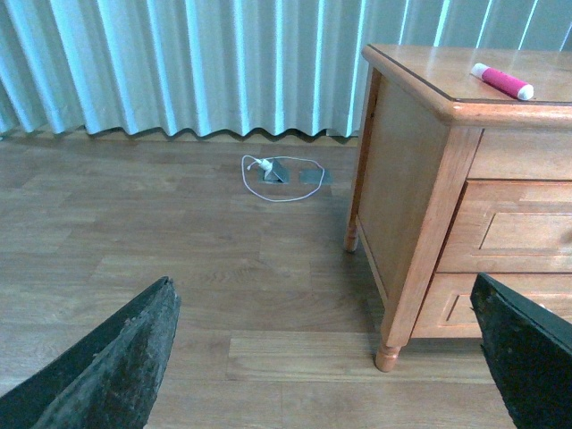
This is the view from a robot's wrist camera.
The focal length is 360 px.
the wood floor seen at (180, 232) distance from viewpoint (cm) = 101.1
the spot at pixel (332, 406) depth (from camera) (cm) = 61.3
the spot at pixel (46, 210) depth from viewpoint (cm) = 106.7
